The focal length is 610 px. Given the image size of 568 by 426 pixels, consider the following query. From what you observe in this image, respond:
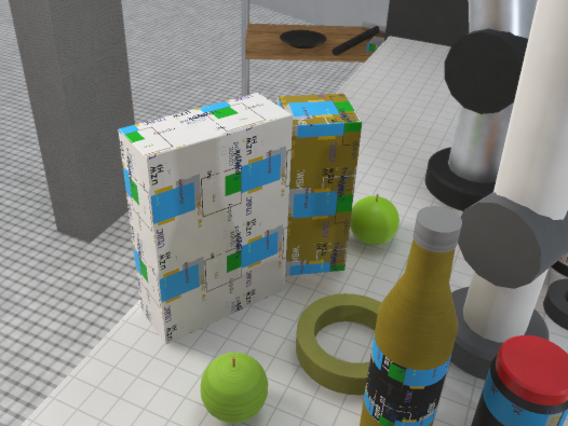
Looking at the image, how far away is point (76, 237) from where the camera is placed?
2.012 meters

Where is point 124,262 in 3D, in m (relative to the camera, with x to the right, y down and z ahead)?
(-0.504, 0.156, 1.929)

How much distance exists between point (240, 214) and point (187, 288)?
8.9cm

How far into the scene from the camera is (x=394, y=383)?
0.469 meters

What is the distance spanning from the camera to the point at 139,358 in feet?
1.967

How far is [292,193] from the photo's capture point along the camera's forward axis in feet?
2.088

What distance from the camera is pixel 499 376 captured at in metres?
0.468

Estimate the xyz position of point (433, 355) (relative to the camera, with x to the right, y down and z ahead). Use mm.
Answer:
(108, 103, 446)

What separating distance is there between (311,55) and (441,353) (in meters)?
1.487

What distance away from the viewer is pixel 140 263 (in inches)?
23.49

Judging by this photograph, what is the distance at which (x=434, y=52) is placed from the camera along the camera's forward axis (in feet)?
4.292

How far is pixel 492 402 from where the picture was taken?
0.478m

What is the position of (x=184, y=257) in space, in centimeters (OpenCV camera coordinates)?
(-9.3, 4.1, 56.7)

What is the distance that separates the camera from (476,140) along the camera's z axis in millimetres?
786
